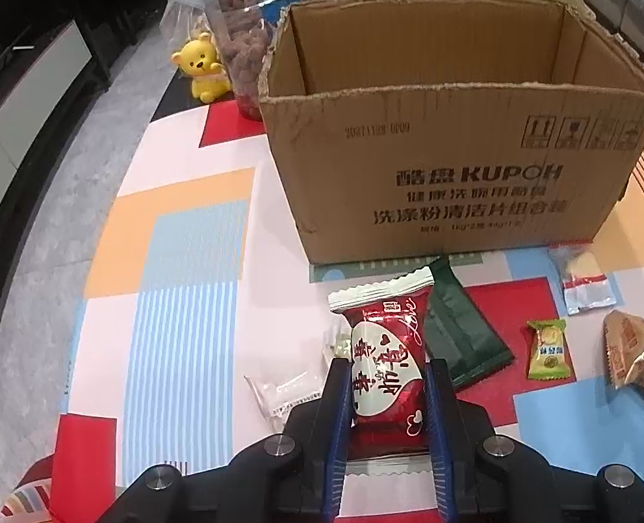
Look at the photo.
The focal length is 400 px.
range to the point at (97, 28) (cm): 145
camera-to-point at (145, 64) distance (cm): 157
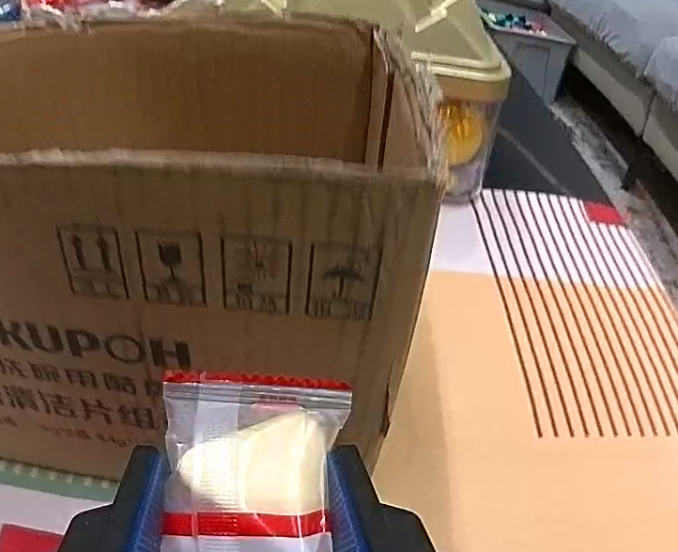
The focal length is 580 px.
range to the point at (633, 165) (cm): 129
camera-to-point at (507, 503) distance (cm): 24
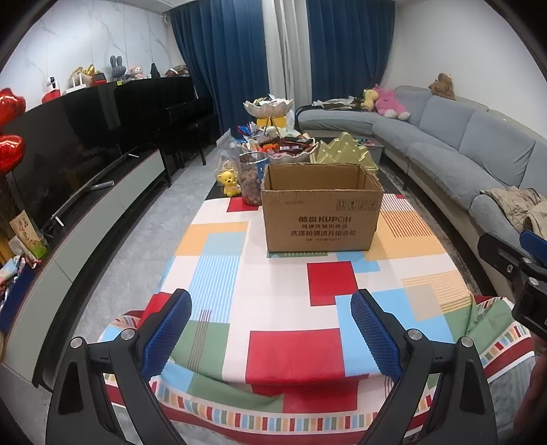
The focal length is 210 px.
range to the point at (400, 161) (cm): 138
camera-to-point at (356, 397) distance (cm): 25
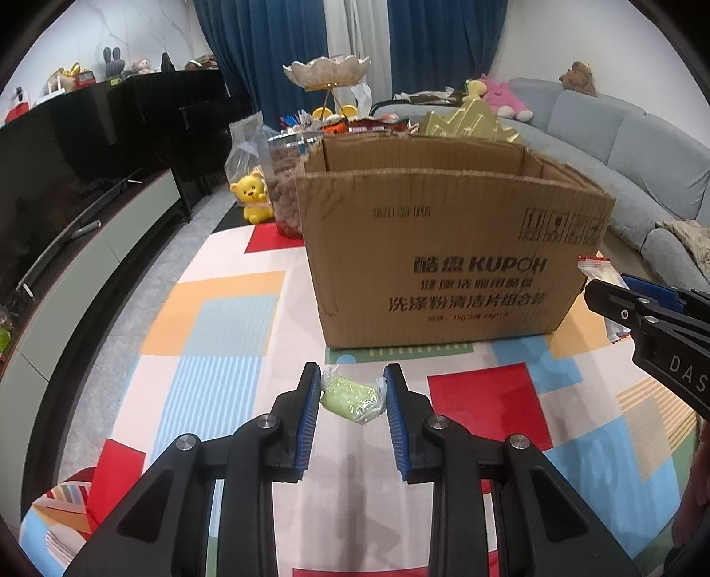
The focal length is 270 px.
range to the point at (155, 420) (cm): 20
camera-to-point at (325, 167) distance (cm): 25
